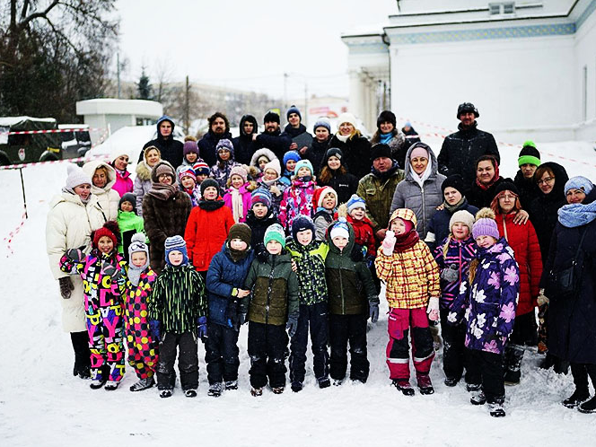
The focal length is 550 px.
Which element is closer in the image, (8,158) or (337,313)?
(337,313)

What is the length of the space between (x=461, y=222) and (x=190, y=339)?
8.56ft

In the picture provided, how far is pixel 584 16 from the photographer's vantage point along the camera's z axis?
60.0ft

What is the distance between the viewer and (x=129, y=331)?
5.00 metres

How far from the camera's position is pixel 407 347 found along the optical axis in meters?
4.86

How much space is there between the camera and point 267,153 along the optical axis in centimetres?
684

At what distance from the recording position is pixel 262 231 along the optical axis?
17.5 ft

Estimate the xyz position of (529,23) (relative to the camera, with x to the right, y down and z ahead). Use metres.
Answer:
(8.39, -7.25, 19.89)

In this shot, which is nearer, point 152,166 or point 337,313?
point 337,313

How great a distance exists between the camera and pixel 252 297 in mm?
4895

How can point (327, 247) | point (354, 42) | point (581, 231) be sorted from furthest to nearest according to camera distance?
point (354, 42), point (327, 247), point (581, 231)

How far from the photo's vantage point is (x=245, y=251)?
195 inches

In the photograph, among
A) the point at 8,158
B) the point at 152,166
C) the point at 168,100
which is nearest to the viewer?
the point at 152,166

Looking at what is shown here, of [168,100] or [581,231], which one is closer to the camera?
[581,231]

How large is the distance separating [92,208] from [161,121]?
2.12 metres

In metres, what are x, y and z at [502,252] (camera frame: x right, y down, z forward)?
(1.65, 0.24, 4.41)

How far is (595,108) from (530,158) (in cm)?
1441

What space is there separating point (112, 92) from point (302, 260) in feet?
158

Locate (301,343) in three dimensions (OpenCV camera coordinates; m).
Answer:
(0.03, 1.08, 4.94)

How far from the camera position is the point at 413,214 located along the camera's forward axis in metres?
4.82

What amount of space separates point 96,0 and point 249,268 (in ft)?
89.7

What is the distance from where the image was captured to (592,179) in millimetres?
11680

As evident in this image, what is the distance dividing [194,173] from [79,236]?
158 cm
